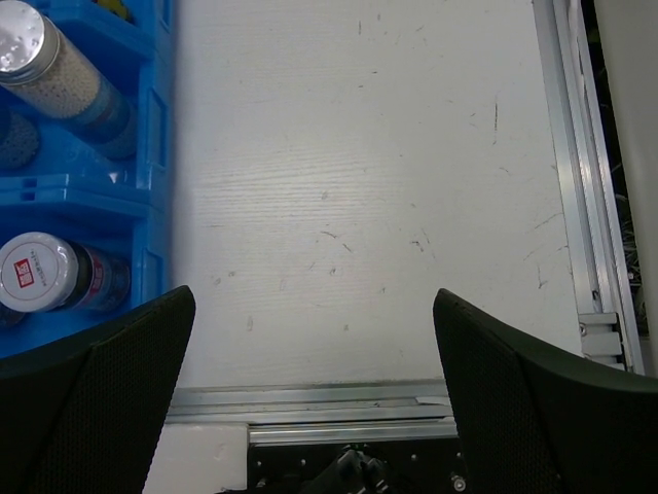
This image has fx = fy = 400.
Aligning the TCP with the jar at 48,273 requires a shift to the left.
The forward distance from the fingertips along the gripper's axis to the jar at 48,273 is 9.5 cm.
